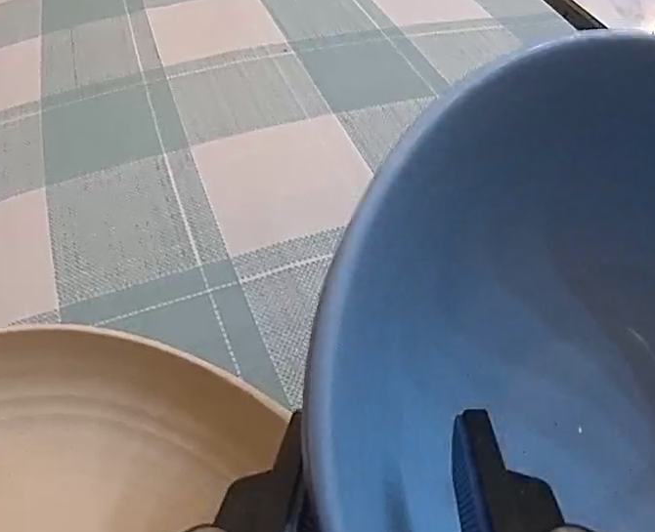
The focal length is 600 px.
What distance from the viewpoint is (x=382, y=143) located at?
0.292 metres

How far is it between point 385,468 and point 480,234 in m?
0.058

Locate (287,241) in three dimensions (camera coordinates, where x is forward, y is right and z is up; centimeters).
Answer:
(25.0, -1.7, 1.0)

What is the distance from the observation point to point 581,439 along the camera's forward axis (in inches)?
6.22

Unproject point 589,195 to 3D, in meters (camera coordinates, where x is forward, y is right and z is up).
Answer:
(0.146, 0.068, 0.019)

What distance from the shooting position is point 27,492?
0.552 ft

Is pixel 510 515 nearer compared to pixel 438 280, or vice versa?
pixel 510 515

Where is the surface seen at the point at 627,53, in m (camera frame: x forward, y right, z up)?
(0.121, 0.069, 0.051)

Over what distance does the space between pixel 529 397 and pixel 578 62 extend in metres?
0.091

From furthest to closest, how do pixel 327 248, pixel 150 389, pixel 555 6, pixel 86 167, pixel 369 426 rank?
pixel 555 6 > pixel 86 167 > pixel 327 248 > pixel 150 389 > pixel 369 426

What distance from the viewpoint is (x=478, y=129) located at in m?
0.119

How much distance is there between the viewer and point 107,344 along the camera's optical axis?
0.175 meters

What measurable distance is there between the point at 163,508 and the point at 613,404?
0.461 feet

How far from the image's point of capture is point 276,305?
9.09 inches

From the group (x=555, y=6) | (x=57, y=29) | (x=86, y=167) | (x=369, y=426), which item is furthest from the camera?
(x=555, y=6)

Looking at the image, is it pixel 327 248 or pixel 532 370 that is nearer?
pixel 532 370

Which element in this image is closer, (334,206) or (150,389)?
(150,389)

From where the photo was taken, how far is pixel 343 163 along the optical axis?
0.281 m

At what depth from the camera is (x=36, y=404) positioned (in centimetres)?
17.5

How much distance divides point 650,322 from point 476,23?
0.282m

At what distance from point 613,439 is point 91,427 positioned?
16.2 cm

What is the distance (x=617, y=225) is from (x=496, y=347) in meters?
0.049

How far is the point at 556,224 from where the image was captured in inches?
5.81
